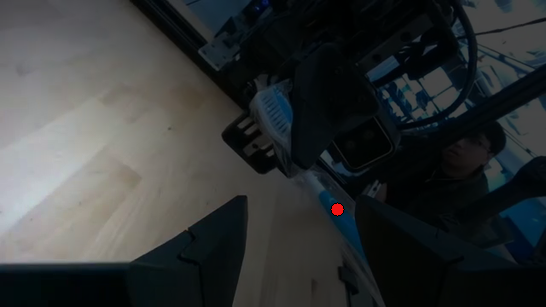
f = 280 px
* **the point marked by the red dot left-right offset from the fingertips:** right by 20 mm
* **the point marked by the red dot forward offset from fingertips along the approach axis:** 22 mm
